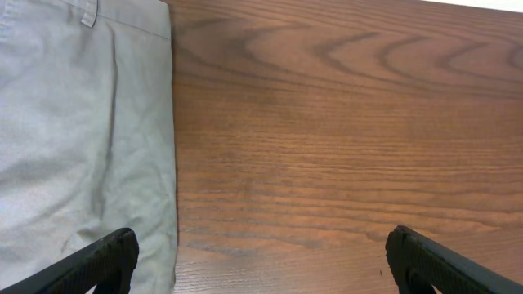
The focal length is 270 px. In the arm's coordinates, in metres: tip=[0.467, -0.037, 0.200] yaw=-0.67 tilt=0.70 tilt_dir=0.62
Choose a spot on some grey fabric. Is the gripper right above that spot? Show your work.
Grey fabric: at (87, 135)
Going straight down, the gripper lands at: (221, 217)
Offset right in the image ≈ -0.128 m
Offset up in the image ≈ 0.075 m
Image right, in the arm's axes = (cos(yaw), sin(yaw)) = (cos(-0.67), sin(-0.67)) = (0.784, -0.621)
Image up, in the arm's axes = (-sin(yaw), cos(yaw)) = (0.621, 0.784)
Move = offset right * image right + offset up * image up = -0.128 * (0.784, -0.621) + 0.075 * (0.621, 0.784) = (-0.054, 0.138) m
New position = tip + move = (0.467, -0.037) + (-0.054, 0.138) = (0.413, 0.101) m
Distance to move = sqrt((-0.054)^2 + 0.138^2) = 0.148 m
Lined up (within 0.02 m)? 0.148 >= 0.02, so no
